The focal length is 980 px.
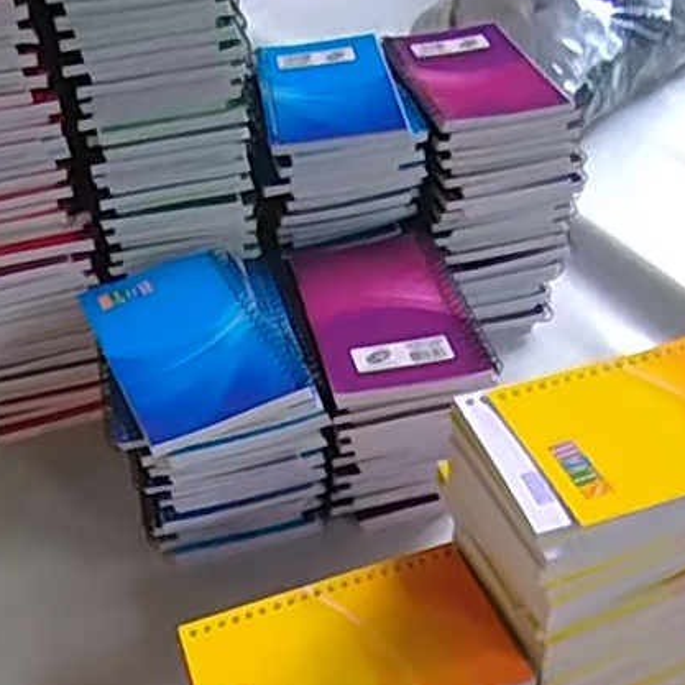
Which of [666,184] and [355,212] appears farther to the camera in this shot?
[666,184]

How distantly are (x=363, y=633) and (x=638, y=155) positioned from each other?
0.89 metres

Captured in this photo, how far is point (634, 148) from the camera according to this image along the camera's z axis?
45.83 inches

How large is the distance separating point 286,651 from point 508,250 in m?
0.33

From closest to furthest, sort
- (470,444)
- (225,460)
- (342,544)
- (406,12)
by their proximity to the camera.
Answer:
(470,444)
(225,460)
(342,544)
(406,12)

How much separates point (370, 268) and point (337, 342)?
78 mm

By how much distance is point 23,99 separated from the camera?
0.50 meters

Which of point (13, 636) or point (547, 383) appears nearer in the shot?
point (547, 383)

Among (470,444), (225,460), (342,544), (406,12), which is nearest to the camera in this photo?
(470,444)

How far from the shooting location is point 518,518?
37.6 cm

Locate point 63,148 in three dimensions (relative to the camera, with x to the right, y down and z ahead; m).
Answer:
(-0.149, -0.104, 0.520)

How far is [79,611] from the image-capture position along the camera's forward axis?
518mm

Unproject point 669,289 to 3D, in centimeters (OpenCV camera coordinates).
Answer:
(22.9, -3.7, 69.2)

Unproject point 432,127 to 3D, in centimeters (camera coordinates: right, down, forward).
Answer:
(5.3, -12.7, 58.0)

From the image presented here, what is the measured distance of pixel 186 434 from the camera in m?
0.46

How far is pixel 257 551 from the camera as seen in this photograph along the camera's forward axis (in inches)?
21.51

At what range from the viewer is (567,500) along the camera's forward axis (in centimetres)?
37.7

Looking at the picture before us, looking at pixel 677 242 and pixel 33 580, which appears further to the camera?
pixel 677 242

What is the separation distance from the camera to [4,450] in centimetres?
60.5

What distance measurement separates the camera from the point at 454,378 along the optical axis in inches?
19.38

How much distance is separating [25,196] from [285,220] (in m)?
0.15

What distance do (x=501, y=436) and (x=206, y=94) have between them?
10.00 inches

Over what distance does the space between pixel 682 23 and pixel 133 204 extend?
2.119ft
